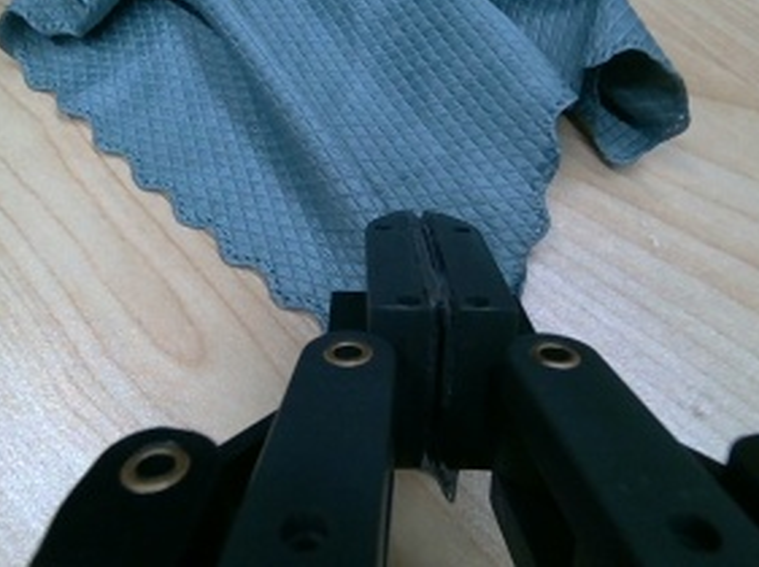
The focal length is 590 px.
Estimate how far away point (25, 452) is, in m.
0.100
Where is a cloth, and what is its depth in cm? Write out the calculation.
Location: (328, 68)
Edge pixels: (82, 117), (687, 117)
Size in the image = 687 - 82 = 605 px
Physical size ≈ 12.4 cm
Depth = focal length × physical size / size in the image = 590 × 12.4 / 605 = 12.1 cm
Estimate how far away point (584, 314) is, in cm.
11.3
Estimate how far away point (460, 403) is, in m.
0.075
